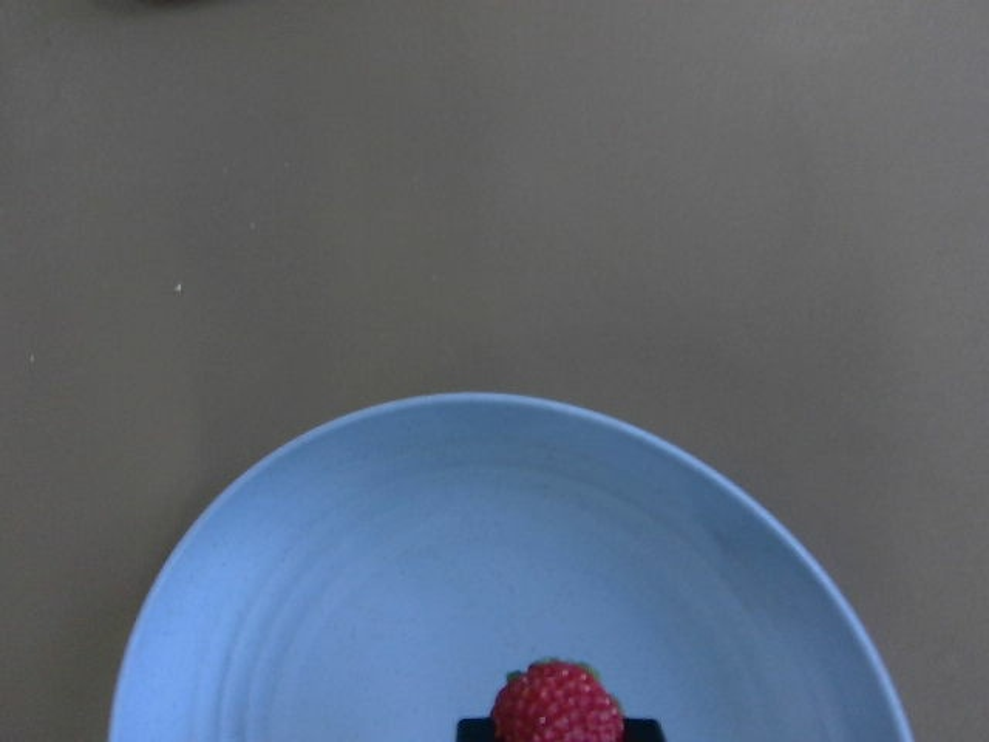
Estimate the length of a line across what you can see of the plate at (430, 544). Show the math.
True span ≈ 18.4 cm
Edge pixels: (164, 568), (819, 568)
Apparent span = 819 − 164 = 655 px
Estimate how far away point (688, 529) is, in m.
0.201
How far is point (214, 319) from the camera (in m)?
0.252
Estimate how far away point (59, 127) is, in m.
0.271
